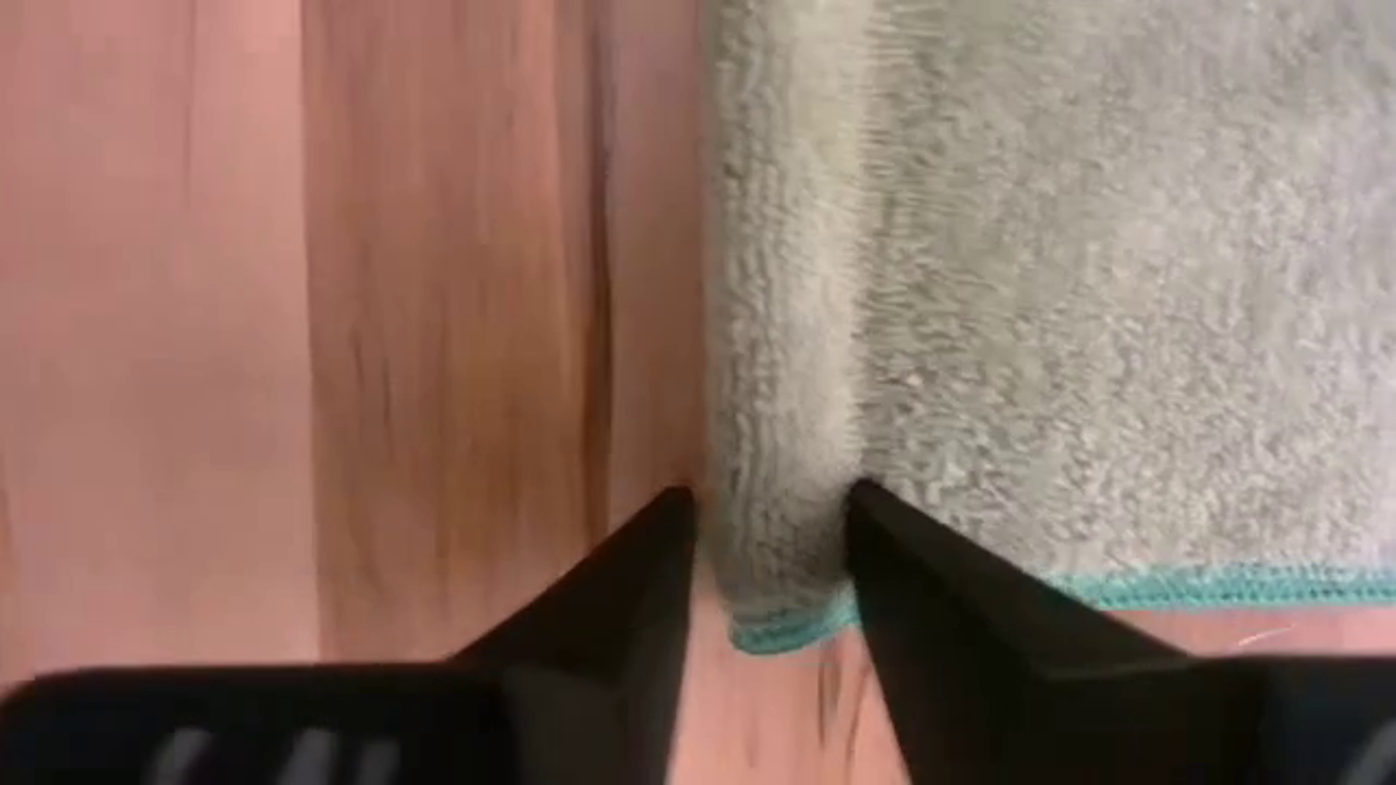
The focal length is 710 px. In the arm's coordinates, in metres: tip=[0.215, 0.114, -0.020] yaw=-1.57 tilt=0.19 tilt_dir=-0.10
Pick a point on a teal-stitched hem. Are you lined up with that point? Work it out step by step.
Teal-stitched hem: at (1244, 585)
Spot straight below the gripper: (780, 518)
Gap right in the picture ≈ 0.072 m
Gap up in the picture ≈ -0.010 m
Picture right, in the arm's axes = (cos(yaw), sin(yaw)) = (cos(-1.57), sin(-1.57)) = (0.001, -1.000)
Picture up, in the arm's axes = (-sin(yaw), cos(yaw)) = (1.000, 0.001)
Move = gap right · picture right + gap up · picture up = 0.072 · (0.001, -1.000) + (-0.010) · (1.000, 0.001) = (-0.010, -0.072) m
Target = tip + move = (0.215, 0.114) + (-0.010, -0.072) = (0.205, 0.042) m
Distance to move = √((-0.010)² + (-0.072)²) = 0.073 m
Lined up (within 0.02 m)? 0.073 ≥ 0.02, so no
